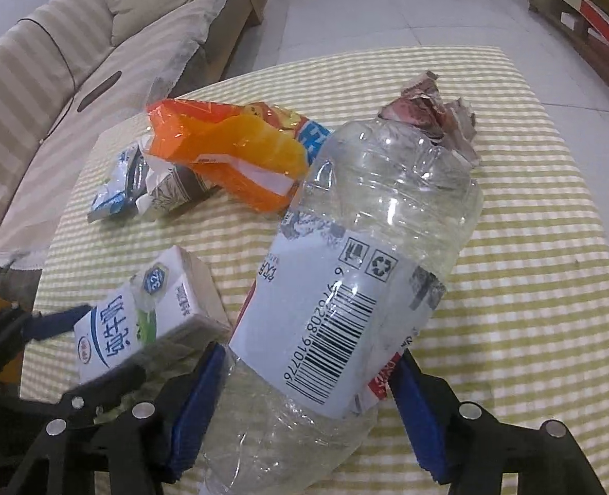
Input: Please tell me the depth of the point at (297, 417) as seen from the camera.
Output: 8.9 centimetres
Input: Find the real distance, not the image one, between the point at (290, 324) and the point at (418, 26).
Output: 150.5 centimetres
Input: I'd like the distance from the camera to the point at (236, 382).
Output: 10.1 centimetres
Input: Seen from the camera, which is farther off, the point at (383, 98) or the point at (290, 324)?
Output: the point at (383, 98)
Input: Depth reading at the point at (418, 26)?
Output: 108.3 centimetres
Input: What is the distance between the camera and the point at (259, 224)?
Output: 21.6 centimetres
